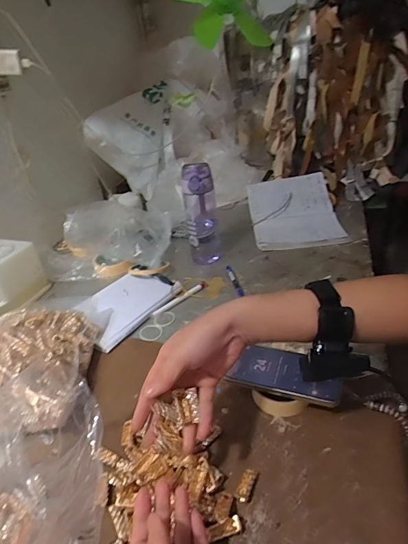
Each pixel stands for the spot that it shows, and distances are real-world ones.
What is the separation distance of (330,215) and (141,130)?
597mm

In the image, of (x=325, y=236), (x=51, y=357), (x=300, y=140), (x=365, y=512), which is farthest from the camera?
(x=300, y=140)

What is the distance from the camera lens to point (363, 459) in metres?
0.449

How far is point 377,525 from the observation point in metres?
0.388

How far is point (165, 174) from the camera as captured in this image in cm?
118.0

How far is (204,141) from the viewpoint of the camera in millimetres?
1291

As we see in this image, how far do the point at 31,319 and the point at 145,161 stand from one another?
0.640 m

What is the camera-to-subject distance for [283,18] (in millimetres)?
1061

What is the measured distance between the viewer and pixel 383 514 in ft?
1.302

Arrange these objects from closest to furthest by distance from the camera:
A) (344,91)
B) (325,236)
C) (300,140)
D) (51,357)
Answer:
(51,357) → (325,236) → (344,91) → (300,140)

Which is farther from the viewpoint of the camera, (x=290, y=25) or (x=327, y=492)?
(x=290, y=25)

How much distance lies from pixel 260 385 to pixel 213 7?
90.5cm

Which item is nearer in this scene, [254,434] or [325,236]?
[254,434]

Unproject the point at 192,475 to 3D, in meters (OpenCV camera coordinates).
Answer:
(-0.013, 0.225, 0.428)

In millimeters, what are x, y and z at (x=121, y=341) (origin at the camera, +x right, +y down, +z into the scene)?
(-142, 119, 668)

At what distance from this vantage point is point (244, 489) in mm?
428

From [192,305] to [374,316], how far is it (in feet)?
1.266

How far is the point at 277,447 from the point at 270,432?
2.3 cm

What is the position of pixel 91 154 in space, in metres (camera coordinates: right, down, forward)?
(-0.325, -0.339, 1.113)

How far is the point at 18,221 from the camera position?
0.899 m

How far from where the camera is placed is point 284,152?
1.209 m

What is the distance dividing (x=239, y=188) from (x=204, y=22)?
1.437 feet

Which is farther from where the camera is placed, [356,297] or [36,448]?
[36,448]
